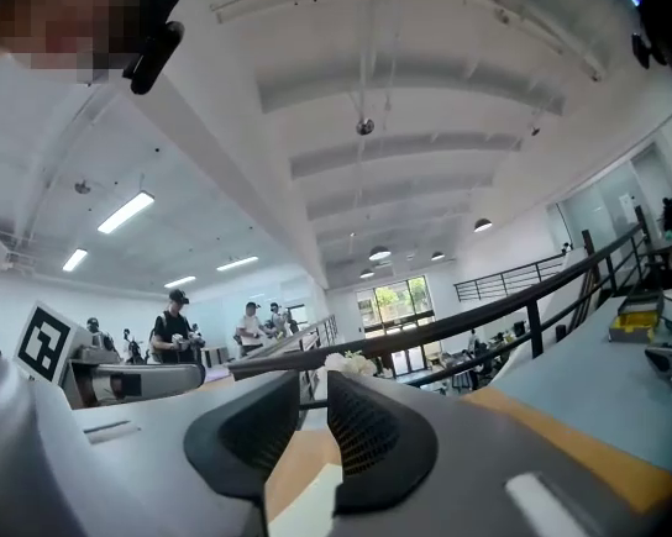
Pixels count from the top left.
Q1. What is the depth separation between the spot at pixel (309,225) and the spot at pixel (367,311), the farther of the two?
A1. 7.3 feet

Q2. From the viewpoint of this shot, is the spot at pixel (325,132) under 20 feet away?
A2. yes

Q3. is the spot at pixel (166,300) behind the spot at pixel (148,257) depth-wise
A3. yes

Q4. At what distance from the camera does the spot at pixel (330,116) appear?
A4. 7.2 feet

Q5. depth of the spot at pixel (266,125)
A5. 6.3 feet

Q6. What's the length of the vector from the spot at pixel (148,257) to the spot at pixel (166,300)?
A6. 6.9 feet

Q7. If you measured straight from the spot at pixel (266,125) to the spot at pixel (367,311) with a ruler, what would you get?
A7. 20.3 feet

